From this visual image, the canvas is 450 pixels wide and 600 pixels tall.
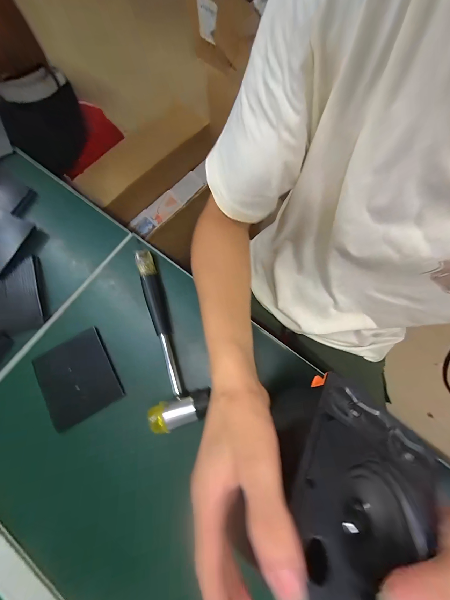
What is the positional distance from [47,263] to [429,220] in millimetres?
521

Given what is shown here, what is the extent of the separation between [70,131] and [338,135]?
85.9 cm

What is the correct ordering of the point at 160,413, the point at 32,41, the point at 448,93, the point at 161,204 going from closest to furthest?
the point at 448,93
the point at 160,413
the point at 32,41
the point at 161,204

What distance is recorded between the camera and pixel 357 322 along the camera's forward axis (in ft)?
1.43

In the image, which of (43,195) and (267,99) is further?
(43,195)

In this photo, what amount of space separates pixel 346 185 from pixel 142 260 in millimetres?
280

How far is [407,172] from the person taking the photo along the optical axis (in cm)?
20.0

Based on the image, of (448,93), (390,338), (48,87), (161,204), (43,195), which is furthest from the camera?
(161,204)

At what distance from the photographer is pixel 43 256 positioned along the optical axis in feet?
1.24

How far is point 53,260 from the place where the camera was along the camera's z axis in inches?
15.22

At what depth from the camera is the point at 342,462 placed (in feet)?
0.55

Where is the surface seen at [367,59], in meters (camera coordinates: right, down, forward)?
(0.104, -0.176, 0.166)

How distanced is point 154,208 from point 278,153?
71.5 centimetres

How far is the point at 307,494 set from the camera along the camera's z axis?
148mm

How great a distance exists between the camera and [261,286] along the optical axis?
502 millimetres

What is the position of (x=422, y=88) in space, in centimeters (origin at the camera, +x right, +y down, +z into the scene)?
(13.9, -14.9, 16.0)

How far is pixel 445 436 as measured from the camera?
3.010 ft

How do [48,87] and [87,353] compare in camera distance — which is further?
[48,87]

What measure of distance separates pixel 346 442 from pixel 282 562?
0.09m

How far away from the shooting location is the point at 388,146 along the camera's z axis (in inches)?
7.73

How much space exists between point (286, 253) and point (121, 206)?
0.63 metres

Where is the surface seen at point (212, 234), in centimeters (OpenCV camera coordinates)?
(-1.7, -9.2, 31.6)

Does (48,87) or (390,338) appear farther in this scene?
(48,87)
